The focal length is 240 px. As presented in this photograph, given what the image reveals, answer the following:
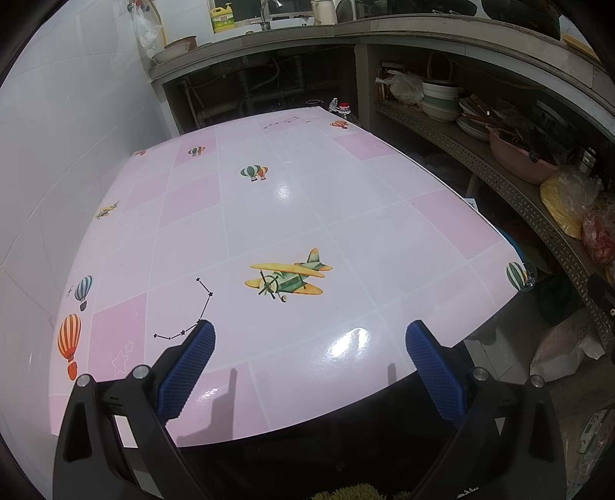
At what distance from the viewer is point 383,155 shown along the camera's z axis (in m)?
0.31

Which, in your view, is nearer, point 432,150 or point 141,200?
point 141,200

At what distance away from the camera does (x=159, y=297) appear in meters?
0.19

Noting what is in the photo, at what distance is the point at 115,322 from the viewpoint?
0.582ft

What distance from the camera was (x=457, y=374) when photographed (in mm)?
62

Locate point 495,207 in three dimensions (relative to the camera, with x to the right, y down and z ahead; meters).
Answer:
(0.706, -0.193, 0.675)

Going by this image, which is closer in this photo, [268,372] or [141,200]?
[268,372]

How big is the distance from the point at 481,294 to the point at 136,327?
1.017 feet

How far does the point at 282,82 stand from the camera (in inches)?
45.29

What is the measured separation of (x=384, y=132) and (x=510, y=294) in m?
1.12

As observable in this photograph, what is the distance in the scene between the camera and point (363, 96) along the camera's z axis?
3.029 ft

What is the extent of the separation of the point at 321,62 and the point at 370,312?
1.55 meters

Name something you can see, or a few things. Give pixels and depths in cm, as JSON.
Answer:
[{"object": "pink patterned table", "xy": [346, 215], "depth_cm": 23.5}]

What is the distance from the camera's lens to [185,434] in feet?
0.38

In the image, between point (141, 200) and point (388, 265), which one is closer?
point (388, 265)

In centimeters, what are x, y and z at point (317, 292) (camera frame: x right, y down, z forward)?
(0.7, 2.6, 18.2)

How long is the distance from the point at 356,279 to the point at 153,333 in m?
0.18

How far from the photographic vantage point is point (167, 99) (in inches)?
32.63
